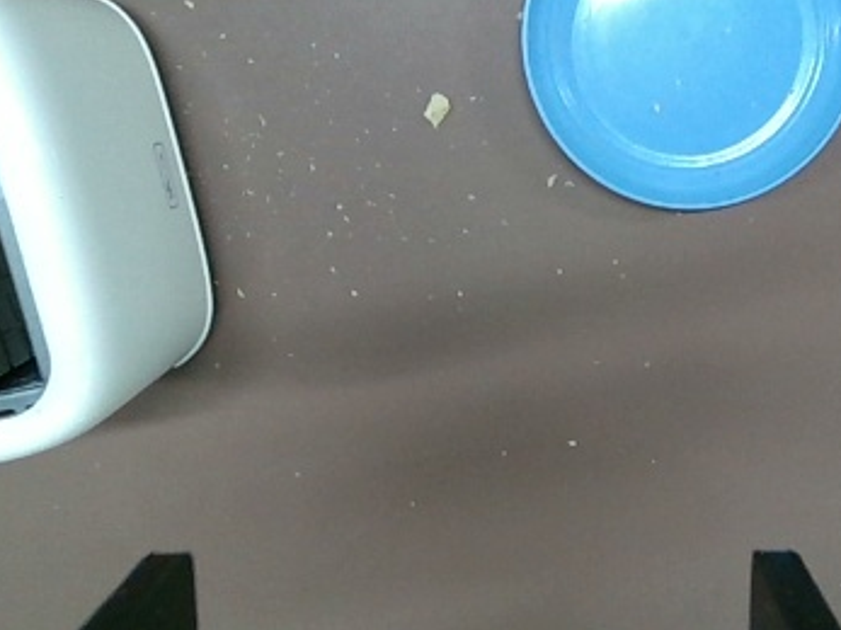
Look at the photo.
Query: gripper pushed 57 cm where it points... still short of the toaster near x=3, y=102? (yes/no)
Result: No.
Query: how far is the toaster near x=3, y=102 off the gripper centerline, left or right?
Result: 219 mm to the left.
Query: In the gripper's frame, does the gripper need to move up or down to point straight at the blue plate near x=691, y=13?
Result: Up.
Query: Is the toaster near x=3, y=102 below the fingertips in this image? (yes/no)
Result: No.
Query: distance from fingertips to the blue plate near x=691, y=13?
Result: 440 mm.
